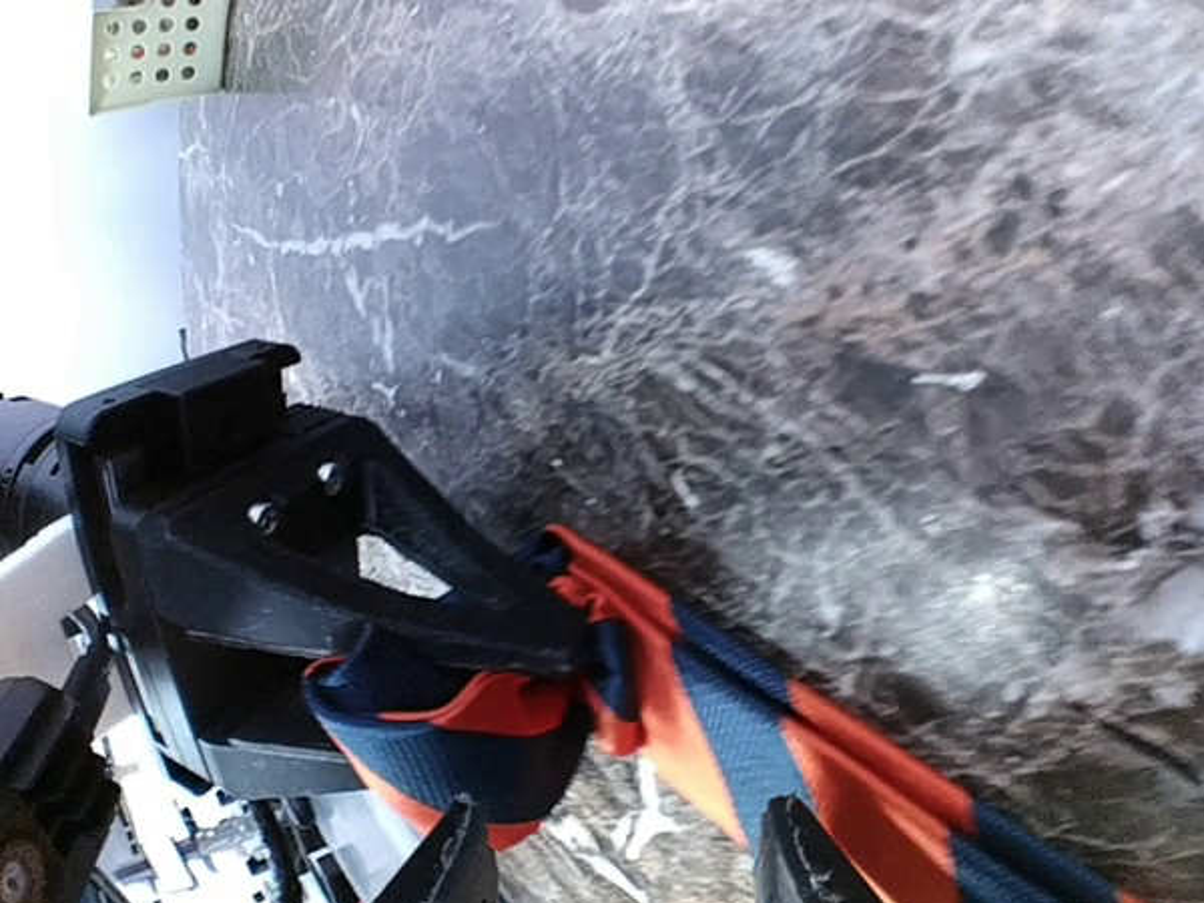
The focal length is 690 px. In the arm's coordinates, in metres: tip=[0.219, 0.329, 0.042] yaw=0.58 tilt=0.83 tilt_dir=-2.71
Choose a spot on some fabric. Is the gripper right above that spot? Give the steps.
Fabric: at (733, 733)
Spot straight below the gripper: (737, 753)
Gap right in the image ≈ -0.001 m
Gap up in the image ≈ 0.003 m
Image right, in the arm's axes = (cos(yaw), sin(yaw)) = (cos(0.58), sin(0.58)) = (0.836, 0.548)
Image up, in the arm's axes = (-sin(yaw), cos(yaw)) = (-0.548, 0.836)
Move = gap right * image right + gap up * image up = -0.001 * (0.836, 0.548) + 0.003 * (-0.548, 0.836) = (-0.002, 0.002) m
New position = tip + move = (0.219, 0.329) + (-0.002, 0.002) = (0.217, 0.331) m
Length of the move = sqrt((-0.002)^2 + 0.002^2) = 0.003 m
Lined up (within 0.02 m)? 0.003 < 0.02, so yes
